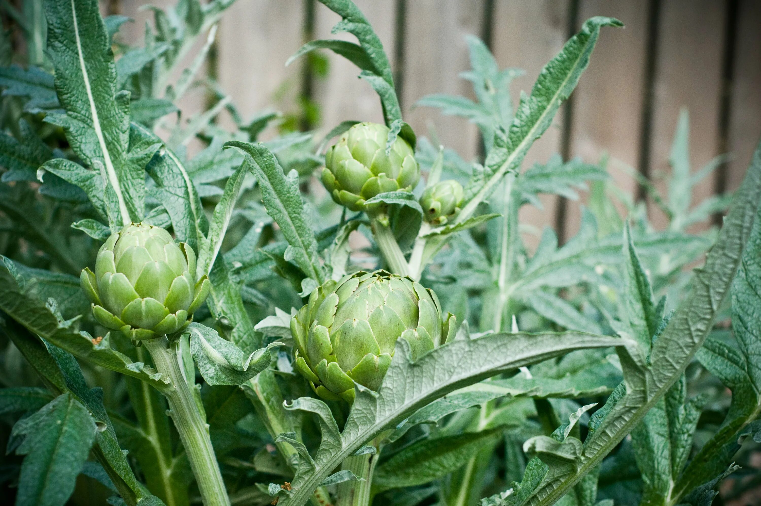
Between the green artichoke at pixel x=362, y=330 and the serrated leaf at pixel x=539, y=108, the one that comes first in depth is the green artichoke.
The distance between the lens and the thick green stalk at pixel x=504, y=255 is 34in.
Looking through the camera, the point at x=559, y=251 is about 37in away.
Measured from the camera, the point at x=102, y=145 is 27in away.
Seen from the camera, the point at x=360, y=135 lies at a depth of 26in.
The depth of the point at x=161, y=296 is 23in.
The real-world distance between the point at x=102, y=145 and the green artichoke at pixel x=362, y=330 is approximately 10in.
The thick green stalk at pixel x=504, y=255 and the serrated leaf at pixel x=539, y=108 sit about 8in from each other.
